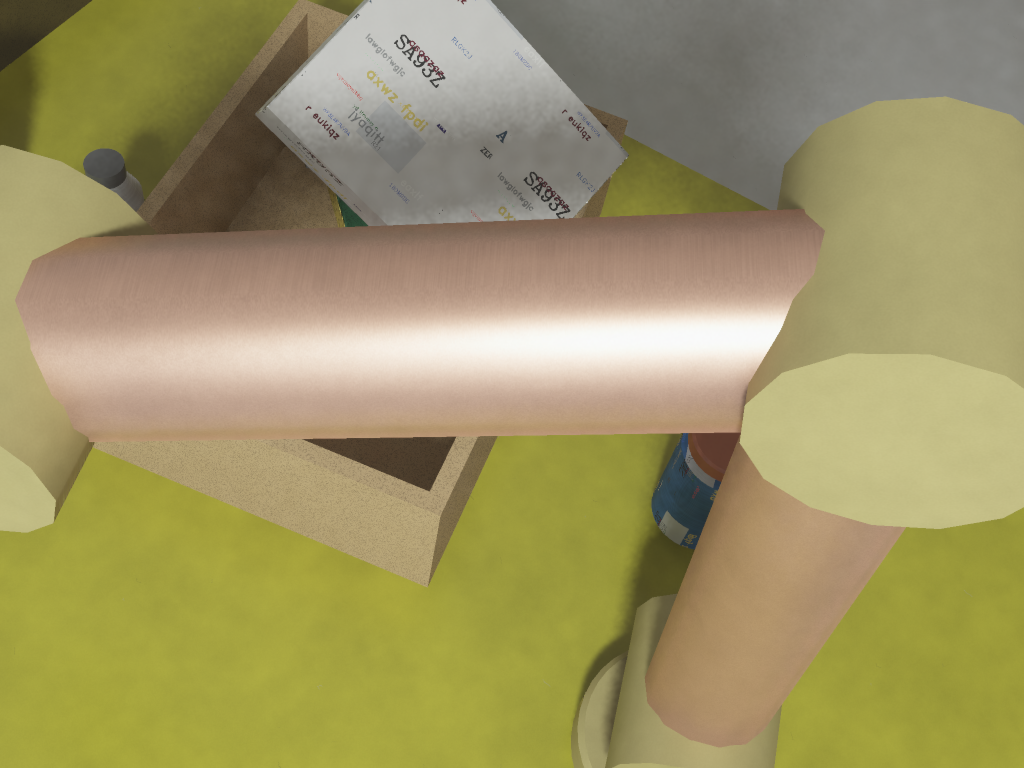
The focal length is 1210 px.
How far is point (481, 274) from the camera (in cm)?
40.5
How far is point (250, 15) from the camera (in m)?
1.183
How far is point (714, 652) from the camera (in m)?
0.606
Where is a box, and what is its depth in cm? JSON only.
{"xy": [441, 119], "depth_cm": 86.6}
